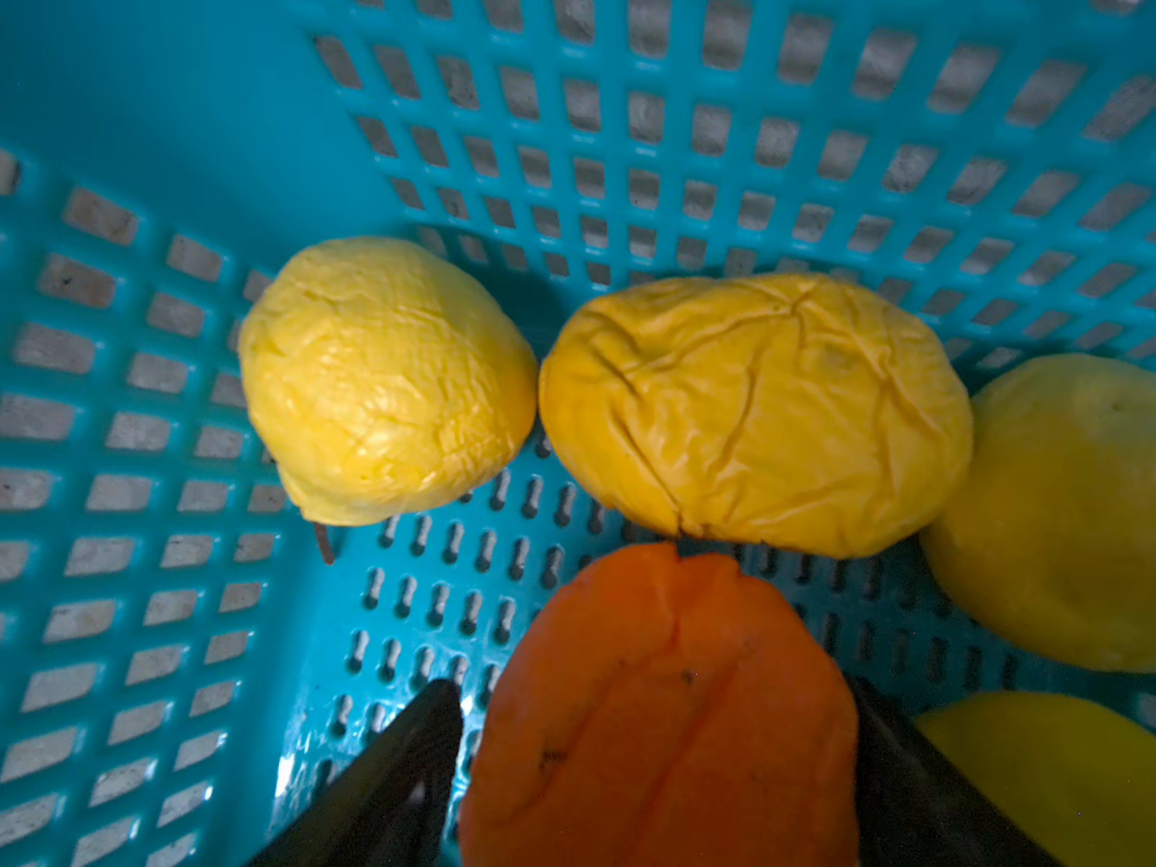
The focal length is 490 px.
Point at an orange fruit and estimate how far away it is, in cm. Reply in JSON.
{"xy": [650, 744], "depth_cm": 6.9}
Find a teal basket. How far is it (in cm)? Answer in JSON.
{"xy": [117, 449], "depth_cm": 8.5}
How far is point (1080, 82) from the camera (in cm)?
6.1
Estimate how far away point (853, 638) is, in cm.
12.1
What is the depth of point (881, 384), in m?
0.076
